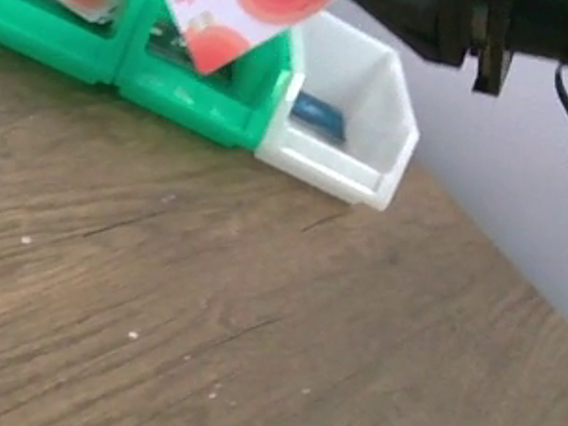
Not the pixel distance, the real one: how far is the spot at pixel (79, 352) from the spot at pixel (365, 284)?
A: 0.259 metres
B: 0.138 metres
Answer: A
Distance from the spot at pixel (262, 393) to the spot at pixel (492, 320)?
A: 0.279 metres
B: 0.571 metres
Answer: A
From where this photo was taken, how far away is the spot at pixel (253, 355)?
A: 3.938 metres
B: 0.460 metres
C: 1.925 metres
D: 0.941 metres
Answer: B
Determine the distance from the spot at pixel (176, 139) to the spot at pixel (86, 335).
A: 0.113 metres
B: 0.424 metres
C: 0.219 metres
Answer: C
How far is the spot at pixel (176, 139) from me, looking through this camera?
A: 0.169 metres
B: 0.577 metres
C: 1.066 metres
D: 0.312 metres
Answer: B
